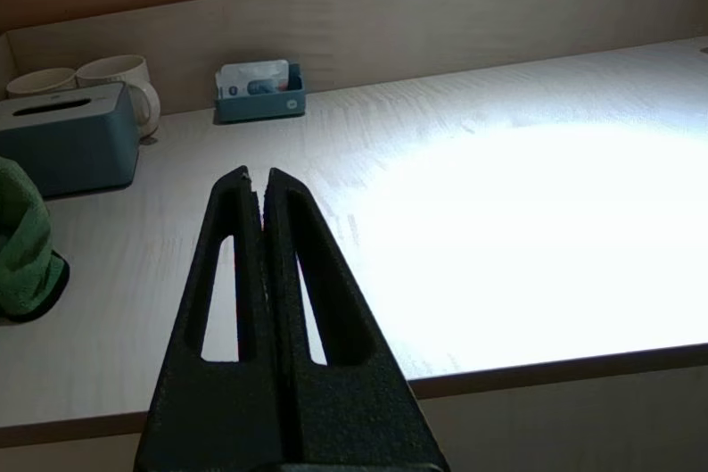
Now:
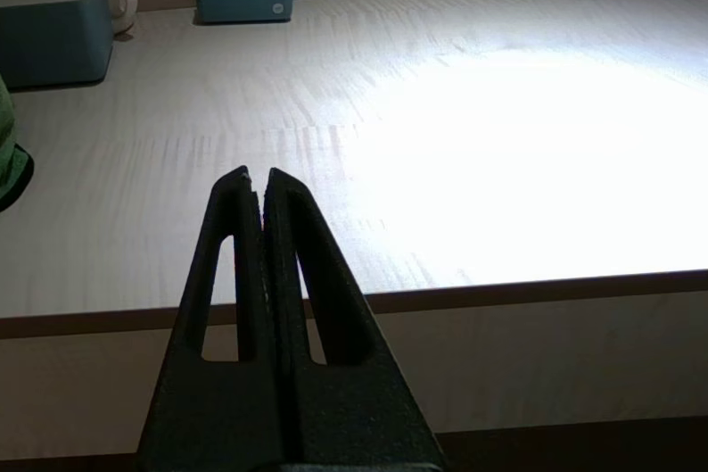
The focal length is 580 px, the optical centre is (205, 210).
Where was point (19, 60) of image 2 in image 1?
[53, 170]
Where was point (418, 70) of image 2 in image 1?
[430, 154]
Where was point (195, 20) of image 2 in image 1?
[215, 120]
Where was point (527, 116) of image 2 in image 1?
[540, 193]
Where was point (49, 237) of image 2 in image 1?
[85, 340]
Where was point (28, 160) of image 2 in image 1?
[64, 265]
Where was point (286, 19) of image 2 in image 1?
[301, 113]
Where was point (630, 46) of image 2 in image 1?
[637, 116]
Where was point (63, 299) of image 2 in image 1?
[101, 401]
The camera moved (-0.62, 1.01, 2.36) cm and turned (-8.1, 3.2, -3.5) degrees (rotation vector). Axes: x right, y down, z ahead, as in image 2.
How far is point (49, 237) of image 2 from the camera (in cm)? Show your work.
Match in image 1: (85, 340)
Lens distortion: small
Without the rotation = (85, 340) rotated by (8.1, -3.2, 3.5) degrees = (48, 249)
Shift in y = 249 - 237 = 12 px
Pixels from centre = 249 - 210 = 39 px
Depth = (focal length · move down - pixels from centre · move ahead) / shift = (580 · 1.01 - 39 · 2.36) / 12 = (585.8 - 92.04) / 12 = 493.76 / 12 = 41.1 cm
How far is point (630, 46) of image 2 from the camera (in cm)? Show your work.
Match in image 1: (637, 116)
Lens distortion: small
Without the rotation = (637, 116) rotated by (8.1, -3.2, 3.5) degrees = (608, 61)
Shift in x = 608 - 630 = -22 px
Pixels from centre = 608 - 205 = 403 px
Depth = (focal length · move right - pixels from centre · move ahead) / shift = (580 · (-0.62) - 403 · 2.36) / (-22) = (-359.6 - 951.08) / (-22) = -1310.68 / (-22) = 59.6 cm
